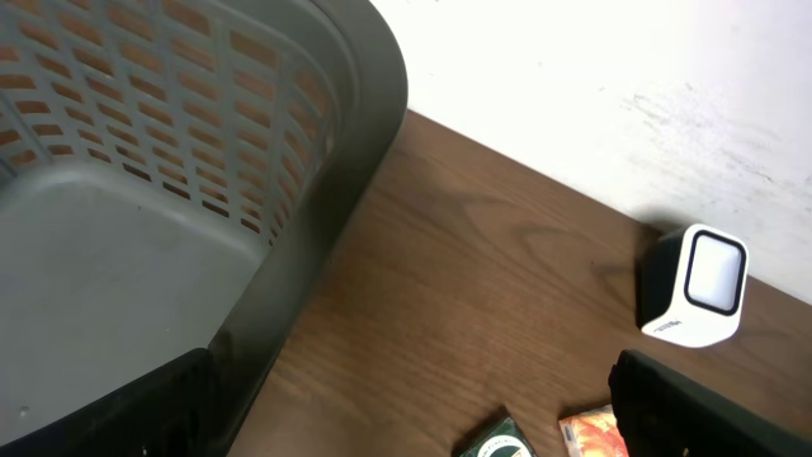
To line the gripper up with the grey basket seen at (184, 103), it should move 13.7 centimeters to the left and 3.1 centimeters up.
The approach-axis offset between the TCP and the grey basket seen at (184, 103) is 18.7 centimeters.
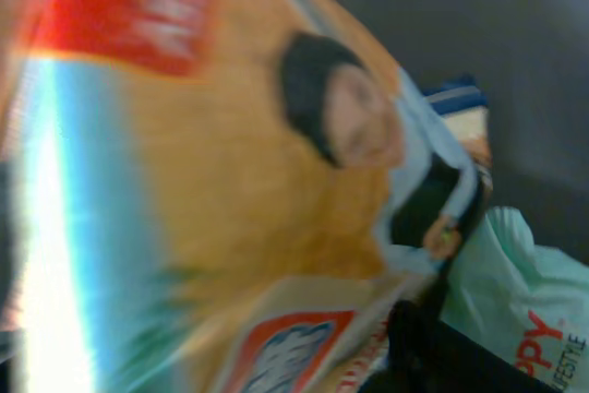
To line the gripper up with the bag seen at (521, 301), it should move 6.8 centimeters to the right and 1.1 centimeters up.
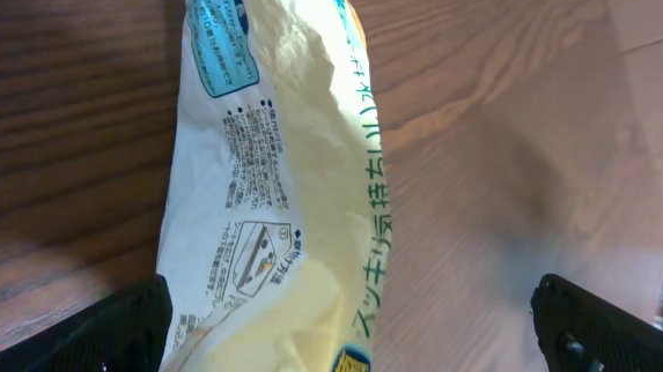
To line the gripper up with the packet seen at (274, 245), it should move 2.1 centimeters to the left and 0.2 centimeters up.
